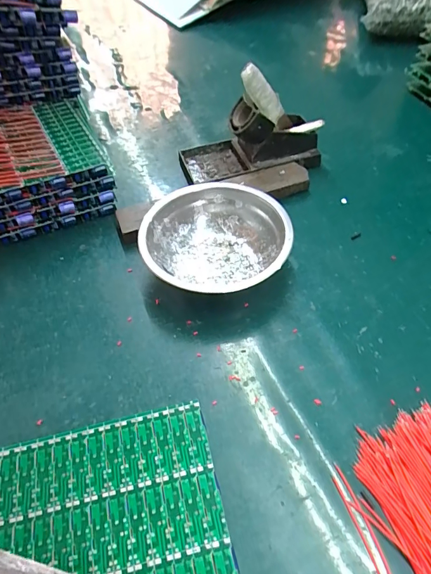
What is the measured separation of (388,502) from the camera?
23.4 centimetres

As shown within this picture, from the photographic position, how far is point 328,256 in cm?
36.2

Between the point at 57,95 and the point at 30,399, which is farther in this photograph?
the point at 57,95

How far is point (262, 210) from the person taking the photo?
360 millimetres

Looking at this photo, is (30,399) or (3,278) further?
(3,278)

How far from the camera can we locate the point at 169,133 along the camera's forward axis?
0.488 m

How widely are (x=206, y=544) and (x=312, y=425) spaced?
0.326ft

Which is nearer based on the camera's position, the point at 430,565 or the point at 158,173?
the point at 430,565

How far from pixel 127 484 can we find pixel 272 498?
89 mm

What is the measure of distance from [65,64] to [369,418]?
17.97 inches

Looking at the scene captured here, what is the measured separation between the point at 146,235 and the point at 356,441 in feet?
0.732

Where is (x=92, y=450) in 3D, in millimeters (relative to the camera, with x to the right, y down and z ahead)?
(-79, 105, 250)

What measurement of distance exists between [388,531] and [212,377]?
143mm

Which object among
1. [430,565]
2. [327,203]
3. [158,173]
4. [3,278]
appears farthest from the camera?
[158,173]

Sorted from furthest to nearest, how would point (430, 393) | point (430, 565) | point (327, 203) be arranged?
point (327, 203) > point (430, 393) > point (430, 565)

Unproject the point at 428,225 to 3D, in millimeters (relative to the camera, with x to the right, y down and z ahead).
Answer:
(205, -59, 375)

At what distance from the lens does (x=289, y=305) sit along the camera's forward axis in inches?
13.06

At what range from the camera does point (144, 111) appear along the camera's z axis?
1.724 feet

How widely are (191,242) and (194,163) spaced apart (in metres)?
0.122

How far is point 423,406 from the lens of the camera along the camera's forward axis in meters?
0.268

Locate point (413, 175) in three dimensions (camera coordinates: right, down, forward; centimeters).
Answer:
(21.4, -12.1, 42.1)

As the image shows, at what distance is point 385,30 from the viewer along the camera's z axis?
0.618 m

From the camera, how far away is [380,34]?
24.54 inches
